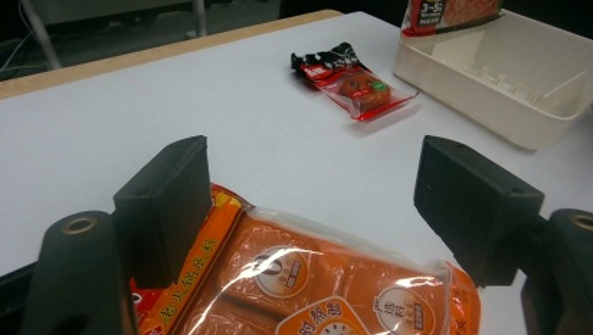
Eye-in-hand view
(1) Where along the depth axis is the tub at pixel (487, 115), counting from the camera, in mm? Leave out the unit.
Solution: 365
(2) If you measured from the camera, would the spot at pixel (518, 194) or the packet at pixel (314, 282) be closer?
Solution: spot at pixel (518, 194)
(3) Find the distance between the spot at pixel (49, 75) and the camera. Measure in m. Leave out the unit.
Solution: 0.377
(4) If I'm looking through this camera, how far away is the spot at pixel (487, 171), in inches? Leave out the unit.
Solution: 3.2
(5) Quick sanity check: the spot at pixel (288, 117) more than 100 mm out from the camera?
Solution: yes
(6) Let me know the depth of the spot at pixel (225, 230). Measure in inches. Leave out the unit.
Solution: 8.8
